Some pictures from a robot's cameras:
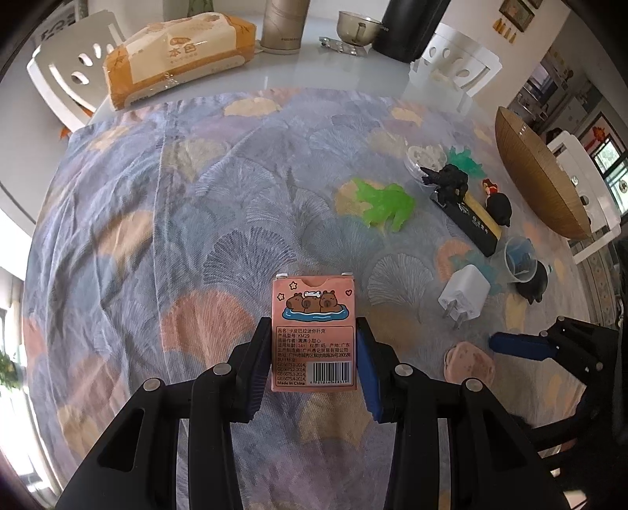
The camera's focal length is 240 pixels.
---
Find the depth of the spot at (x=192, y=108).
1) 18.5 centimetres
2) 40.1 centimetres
1
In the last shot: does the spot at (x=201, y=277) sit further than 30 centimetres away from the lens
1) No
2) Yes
1
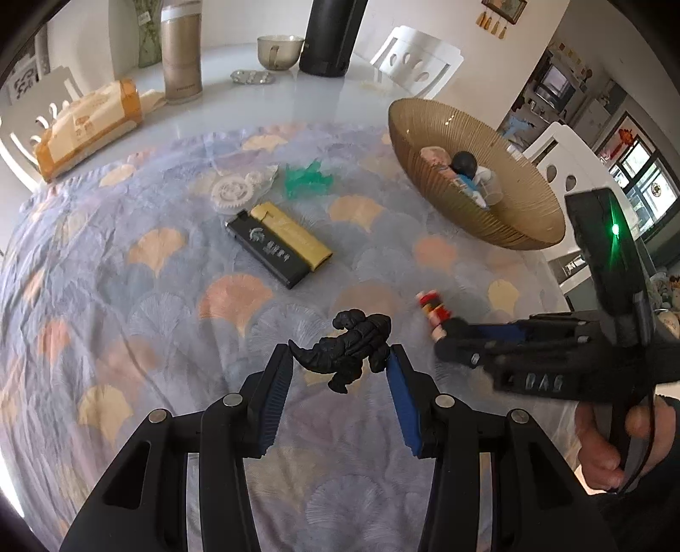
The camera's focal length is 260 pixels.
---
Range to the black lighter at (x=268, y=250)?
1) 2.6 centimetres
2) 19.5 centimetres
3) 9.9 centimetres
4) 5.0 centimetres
2
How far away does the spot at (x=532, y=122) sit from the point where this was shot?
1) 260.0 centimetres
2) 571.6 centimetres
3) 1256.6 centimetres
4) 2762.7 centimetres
1
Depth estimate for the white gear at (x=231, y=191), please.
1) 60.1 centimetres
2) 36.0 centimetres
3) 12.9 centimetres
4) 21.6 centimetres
4
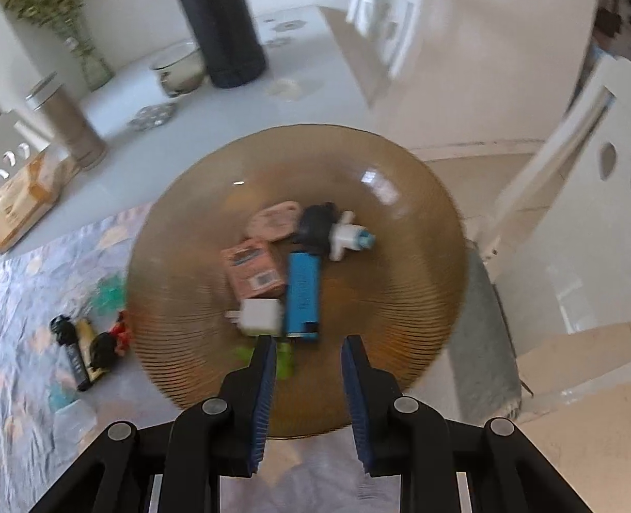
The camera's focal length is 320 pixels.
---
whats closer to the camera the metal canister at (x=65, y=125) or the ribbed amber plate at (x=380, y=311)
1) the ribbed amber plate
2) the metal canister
1
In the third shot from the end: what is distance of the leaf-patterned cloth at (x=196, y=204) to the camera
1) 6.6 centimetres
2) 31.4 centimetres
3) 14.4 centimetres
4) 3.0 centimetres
3
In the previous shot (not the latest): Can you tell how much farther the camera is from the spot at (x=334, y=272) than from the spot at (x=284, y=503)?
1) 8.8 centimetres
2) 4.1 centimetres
1
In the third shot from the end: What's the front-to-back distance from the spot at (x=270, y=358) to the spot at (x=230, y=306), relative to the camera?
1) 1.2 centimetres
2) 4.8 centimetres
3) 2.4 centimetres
3
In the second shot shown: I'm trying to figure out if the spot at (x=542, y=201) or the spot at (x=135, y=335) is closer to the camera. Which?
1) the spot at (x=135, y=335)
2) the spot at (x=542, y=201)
1
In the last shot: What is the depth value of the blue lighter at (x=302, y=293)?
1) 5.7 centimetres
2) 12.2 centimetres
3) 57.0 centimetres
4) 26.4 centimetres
4
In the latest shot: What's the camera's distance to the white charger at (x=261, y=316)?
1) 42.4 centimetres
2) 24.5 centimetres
2
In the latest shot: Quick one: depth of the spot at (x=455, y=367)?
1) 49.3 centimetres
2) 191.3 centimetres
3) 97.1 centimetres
1
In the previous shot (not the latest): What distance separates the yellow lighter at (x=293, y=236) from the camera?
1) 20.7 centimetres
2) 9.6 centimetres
1
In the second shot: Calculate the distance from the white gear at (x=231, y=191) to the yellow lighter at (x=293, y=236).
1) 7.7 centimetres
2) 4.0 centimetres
1
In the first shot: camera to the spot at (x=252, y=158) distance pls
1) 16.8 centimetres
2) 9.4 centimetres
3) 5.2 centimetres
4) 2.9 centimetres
1
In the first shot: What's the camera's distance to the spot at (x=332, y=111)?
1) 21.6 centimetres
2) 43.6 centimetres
1
